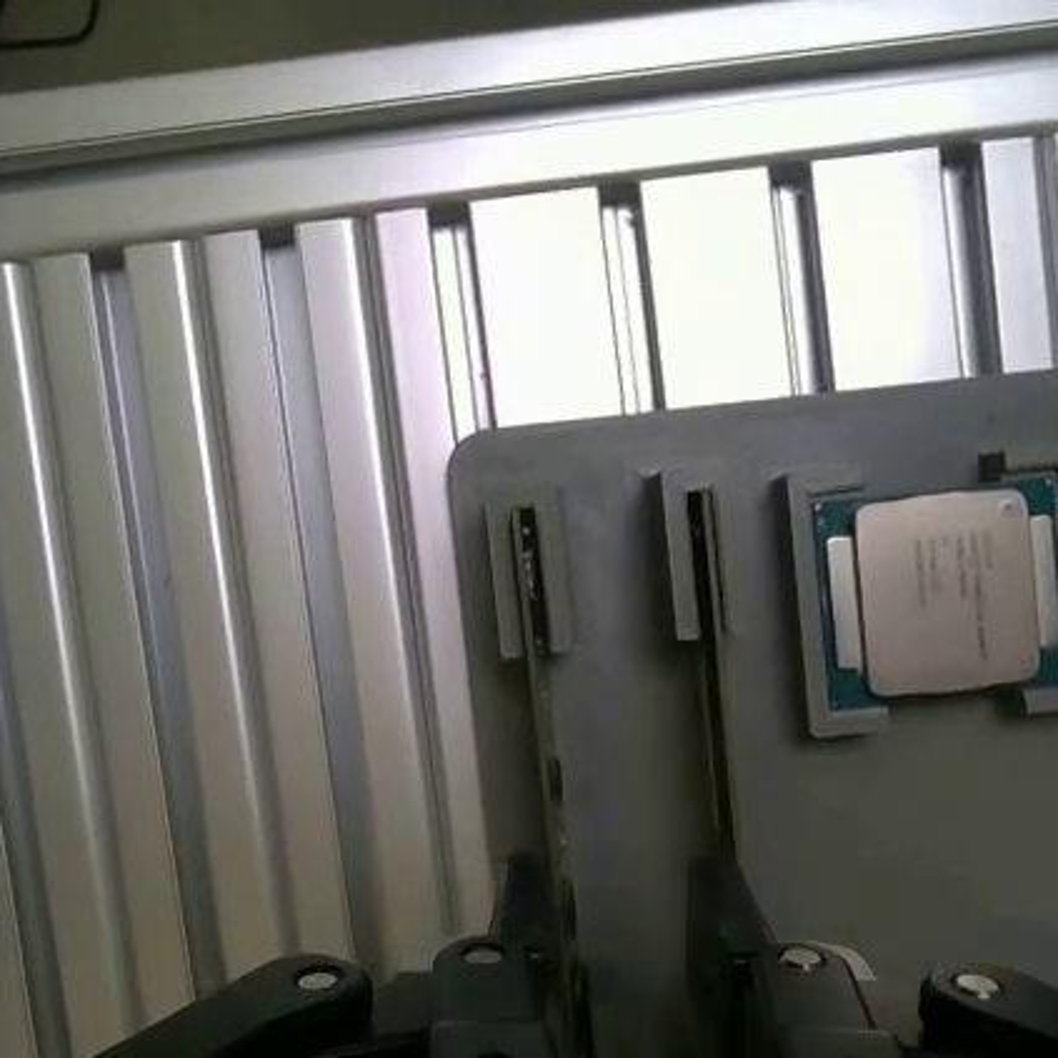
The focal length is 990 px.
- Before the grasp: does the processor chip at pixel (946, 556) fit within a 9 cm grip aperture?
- yes
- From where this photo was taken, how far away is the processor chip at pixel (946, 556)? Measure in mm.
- 210 mm
